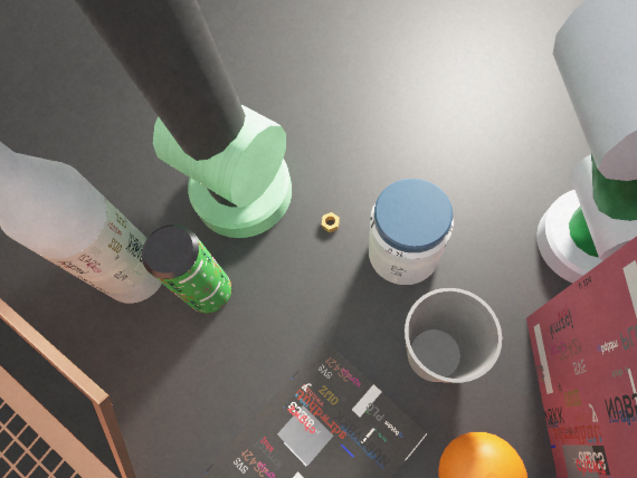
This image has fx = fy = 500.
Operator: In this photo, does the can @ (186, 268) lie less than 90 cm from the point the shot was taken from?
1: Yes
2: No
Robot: 1
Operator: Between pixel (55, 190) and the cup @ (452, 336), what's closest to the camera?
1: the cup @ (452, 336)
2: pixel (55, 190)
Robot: 2
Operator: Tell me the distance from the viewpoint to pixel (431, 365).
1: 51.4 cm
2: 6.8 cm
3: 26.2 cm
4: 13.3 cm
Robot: 1
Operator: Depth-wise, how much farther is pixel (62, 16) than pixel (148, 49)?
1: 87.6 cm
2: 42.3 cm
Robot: 2
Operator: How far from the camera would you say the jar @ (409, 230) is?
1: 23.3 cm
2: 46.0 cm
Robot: 2
